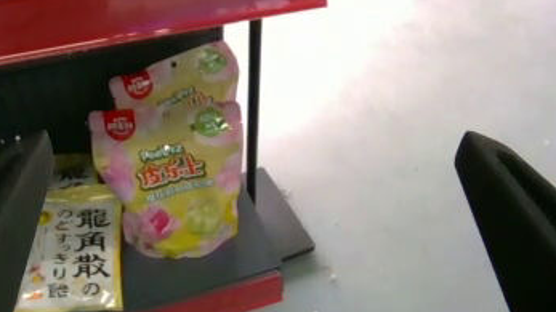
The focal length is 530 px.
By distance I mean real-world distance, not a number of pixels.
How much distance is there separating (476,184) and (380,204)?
1421 millimetres

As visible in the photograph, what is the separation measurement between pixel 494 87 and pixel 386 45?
40.0cm

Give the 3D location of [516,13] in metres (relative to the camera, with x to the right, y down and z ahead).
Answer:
(0.961, -0.579, 2.289)

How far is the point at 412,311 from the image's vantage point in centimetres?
128.9

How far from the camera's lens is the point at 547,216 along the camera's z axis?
102mm

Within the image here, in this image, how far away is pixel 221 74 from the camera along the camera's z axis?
676 millimetres

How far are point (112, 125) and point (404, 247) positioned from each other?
101.7cm

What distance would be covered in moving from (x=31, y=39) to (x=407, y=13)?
2068 mm

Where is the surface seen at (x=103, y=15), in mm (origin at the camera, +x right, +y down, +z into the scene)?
(-116, -94, 341)

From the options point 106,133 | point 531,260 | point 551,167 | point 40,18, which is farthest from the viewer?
point 551,167

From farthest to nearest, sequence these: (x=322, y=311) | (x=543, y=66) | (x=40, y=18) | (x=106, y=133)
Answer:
1. (x=543, y=66)
2. (x=322, y=311)
3. (x=106, y=133)
4. (x=40, y=18)

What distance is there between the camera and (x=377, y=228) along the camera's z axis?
57.23 inches

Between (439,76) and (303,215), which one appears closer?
(303,215)

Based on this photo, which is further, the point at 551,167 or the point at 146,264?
the point at 551,167

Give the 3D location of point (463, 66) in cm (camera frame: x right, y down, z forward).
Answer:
(66.6, -32.4, 201.6)

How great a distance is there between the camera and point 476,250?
4.693 ft

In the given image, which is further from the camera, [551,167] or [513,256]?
[551,167]

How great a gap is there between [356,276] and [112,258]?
80.5 centimetres

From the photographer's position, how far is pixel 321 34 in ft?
6.799

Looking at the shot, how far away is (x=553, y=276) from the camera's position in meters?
0.093

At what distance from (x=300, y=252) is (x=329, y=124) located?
0.518 meters

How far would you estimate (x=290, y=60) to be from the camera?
1942 millimetres

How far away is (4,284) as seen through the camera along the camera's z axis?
3.53 inches
